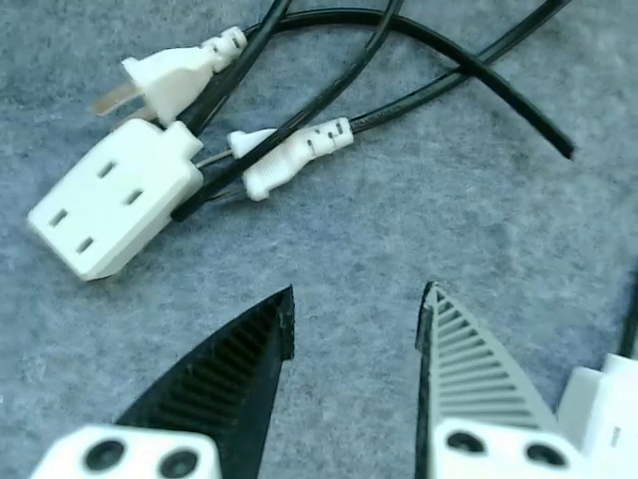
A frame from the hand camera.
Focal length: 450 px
So how far away from us is pixel (555, 48) in this picture? Report lengths in centimeters. Answer: 16.5
what depth is the loose white plug at (174, 75) at
Report lengths in centimeters. Answer: 15.1
How far away from the viewer does the white outlet block at (115, 196) sit? Report lengths in centimeters. Answer: 14.9
What distance is the slimmer white plug at (288, 154) from the camera at? Report lengths in centimeters. Answer: 15.5
Find the distance between the slimmer white plug at (288, 154) and pixel (102, 447). Report lengths in centimeters. Answer: 10.6
What depth would a depth sensor at the camera report for pixel (449, 88)? Report lengths in centimeters. Answer: 16.4
